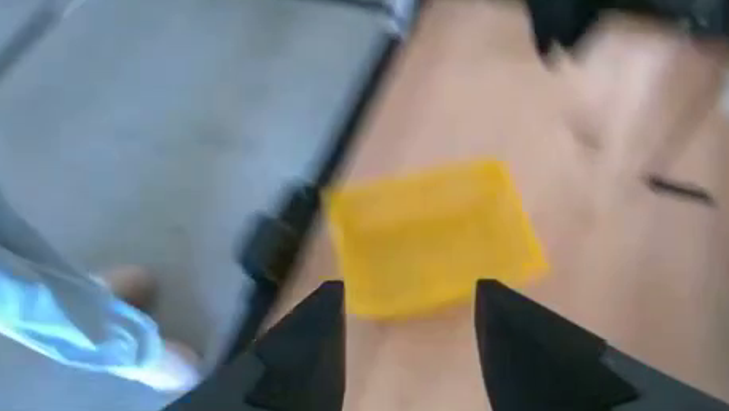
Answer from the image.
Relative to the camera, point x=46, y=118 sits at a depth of 181 cm.
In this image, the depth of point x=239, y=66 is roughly 186 cm.
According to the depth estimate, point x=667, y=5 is 58 cm from the camera.
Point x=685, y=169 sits 48 cm from the camera.
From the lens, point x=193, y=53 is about 191 cm away.
